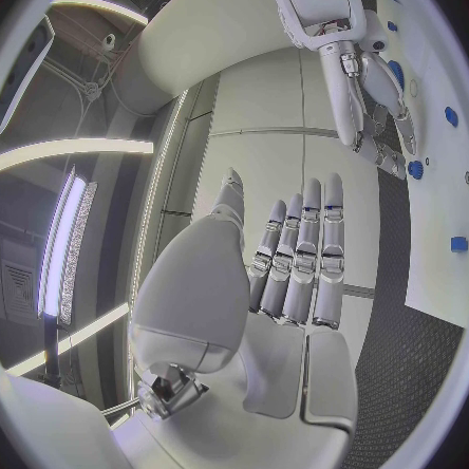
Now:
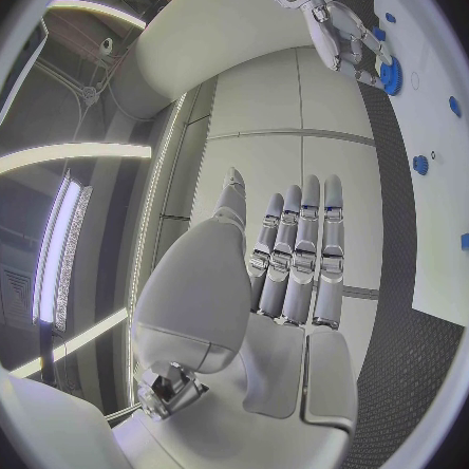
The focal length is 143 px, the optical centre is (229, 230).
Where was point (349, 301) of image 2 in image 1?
[347, 299]
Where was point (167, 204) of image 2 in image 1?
[168, 201]
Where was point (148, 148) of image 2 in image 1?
[150, 144]
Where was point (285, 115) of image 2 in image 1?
[287, 114]
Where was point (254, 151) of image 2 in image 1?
[255, 149]
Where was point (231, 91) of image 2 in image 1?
[234, 88]
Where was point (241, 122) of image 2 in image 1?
[243, 119]
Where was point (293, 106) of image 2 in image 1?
[295, 104]
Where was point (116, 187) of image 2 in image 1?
[118, 183]
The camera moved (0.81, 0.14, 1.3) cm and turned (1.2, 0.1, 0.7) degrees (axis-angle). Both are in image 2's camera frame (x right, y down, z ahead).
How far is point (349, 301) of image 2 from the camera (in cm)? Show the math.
Same point in image 1: (347, 299)
Lens distortion: too large to triangulate
Estimated depth ≈ 70.5 cm
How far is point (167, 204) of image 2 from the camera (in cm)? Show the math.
Same point in image 1: (168, 201)
Lens distortion: small
With the camera's turn undone = (168, 201) rotated by (-1.2, -0.1, -0.7) degrees = (168, 205)
Parallax in x = 168 - 167 = 1 px, too small to triangulate
Estimated depth ≈ 182.4 cm
